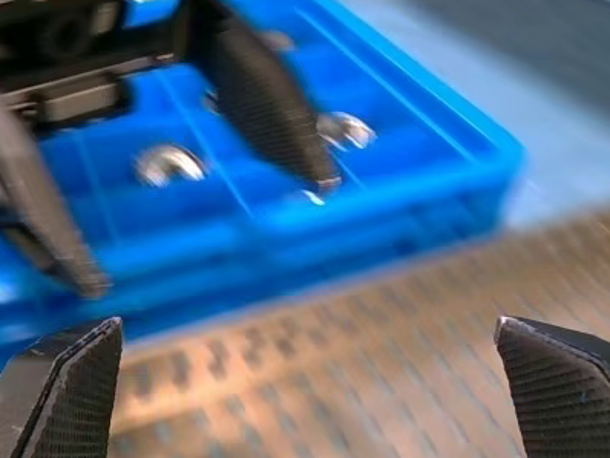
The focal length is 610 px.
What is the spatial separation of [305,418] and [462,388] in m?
0.07

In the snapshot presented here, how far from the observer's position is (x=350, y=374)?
24.0 centimetres

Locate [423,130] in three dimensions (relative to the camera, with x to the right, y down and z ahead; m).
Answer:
(0.058, -0.048, 0.308)

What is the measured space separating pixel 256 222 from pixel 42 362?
0.15 metres

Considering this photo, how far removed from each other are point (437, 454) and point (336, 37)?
252 mm

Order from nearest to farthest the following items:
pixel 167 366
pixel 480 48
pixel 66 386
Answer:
pixel 66 386, pixel 167 366, pixel 480 48

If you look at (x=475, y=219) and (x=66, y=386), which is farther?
(x=475, y=219)

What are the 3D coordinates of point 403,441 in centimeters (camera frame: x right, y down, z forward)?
(3.6, 7.9, 22.2)

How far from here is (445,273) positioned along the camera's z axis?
267 mm

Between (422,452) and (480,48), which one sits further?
(480,48)

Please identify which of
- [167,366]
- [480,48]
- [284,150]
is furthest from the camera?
[480,48]

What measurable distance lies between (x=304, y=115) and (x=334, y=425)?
0.404 ft

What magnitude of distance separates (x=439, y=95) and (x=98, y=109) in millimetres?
184

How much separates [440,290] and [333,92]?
13.5 cm

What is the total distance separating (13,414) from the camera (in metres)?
0.06

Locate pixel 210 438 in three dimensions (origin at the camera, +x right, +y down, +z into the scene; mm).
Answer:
(-34, 77, 212)

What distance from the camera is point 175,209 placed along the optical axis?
27.1cm

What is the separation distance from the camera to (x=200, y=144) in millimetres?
295

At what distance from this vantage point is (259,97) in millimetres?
162

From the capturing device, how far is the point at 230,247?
22.0cm

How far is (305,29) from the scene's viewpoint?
394mm

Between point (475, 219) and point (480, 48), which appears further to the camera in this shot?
point (480, 48)

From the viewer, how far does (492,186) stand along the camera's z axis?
0.894 ft
